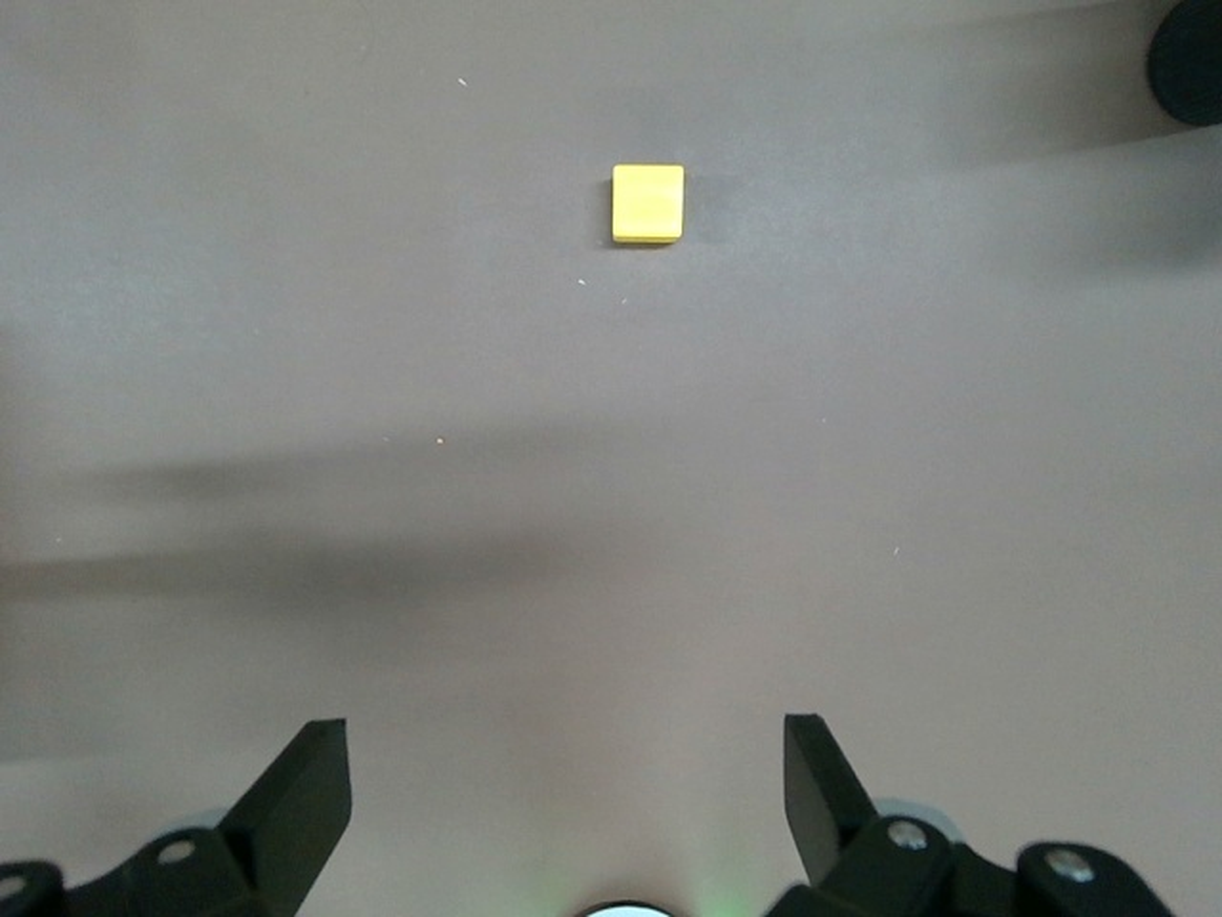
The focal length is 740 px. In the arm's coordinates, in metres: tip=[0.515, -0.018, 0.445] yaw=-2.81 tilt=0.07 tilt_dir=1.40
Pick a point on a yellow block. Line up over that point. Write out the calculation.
Yellow block: pixel (650, 203)
Going straight down, the gripper lands at: (616, 435)
Error right in the picture ≈ 0.028 m
Error up in the picture ≈ 0.173 m
Picture right, in the arm's axes = (cos(yaw), sin(yaw)) = (cos(-2.81), sin(-2.81)) = (-0.946, -0.326)
Picture up, in the arm's axes = (-sin(yaw), cos(yaw)) = (0.326, -0.946)
Move = error right × picture right + error up × picture up = 0.028 × (-0.946, -0.326) + 0.173 × (0.326, -0.946) = (0.030, -0.173) m
Goal = tip + move = (0.515, -0.018) + (0.030, -0.173) = (0.545, -0.191) m
Length of the move = √(0.030² + (-0.173)²) = 0.176 m
Lined up before the move (within 0.02 m)? 0.176 ≥ 0.02, so no
